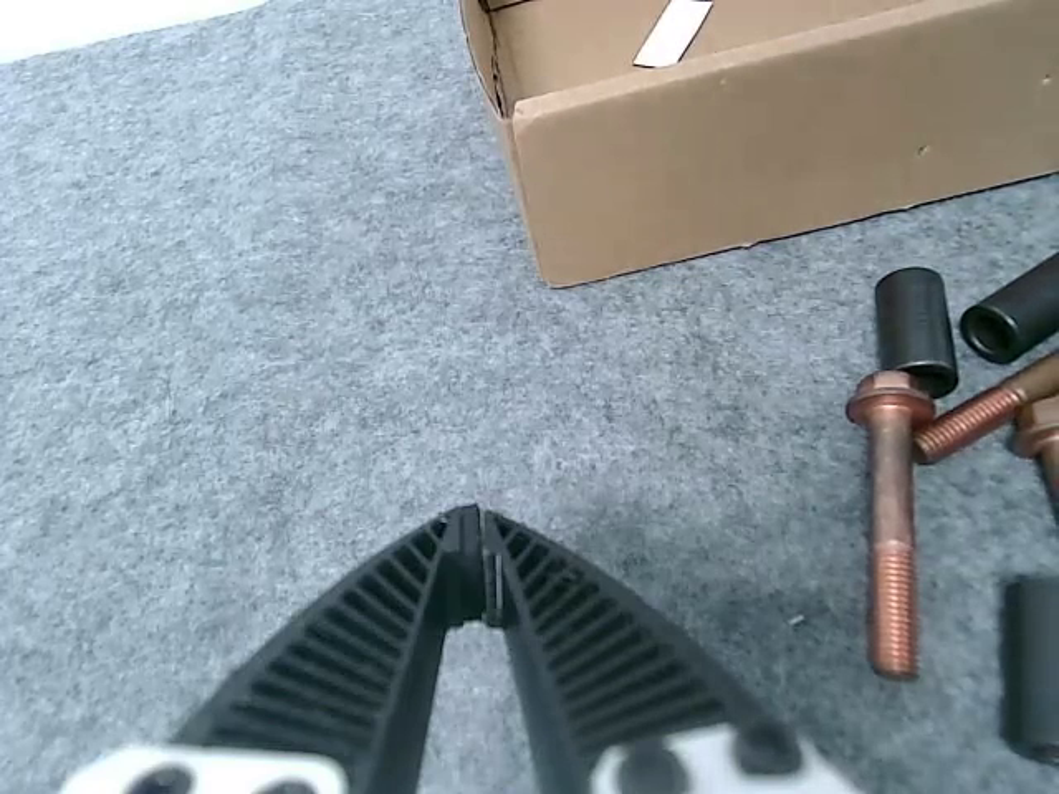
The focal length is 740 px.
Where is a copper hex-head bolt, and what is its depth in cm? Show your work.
Position in the image: (887, 404)
Edges: (891, 373), (891, 677)
Apparent size = 677 - 373 = 304 px
True size ≈ 7.3 cm
Distance = focal length * true size / apparent size = 740 * 7.3 / 304 = 17.8 cm
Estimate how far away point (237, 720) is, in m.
0.082
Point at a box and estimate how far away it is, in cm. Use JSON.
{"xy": [806, 114], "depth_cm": 20.1}
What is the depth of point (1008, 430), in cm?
19.4
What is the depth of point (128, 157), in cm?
32.8
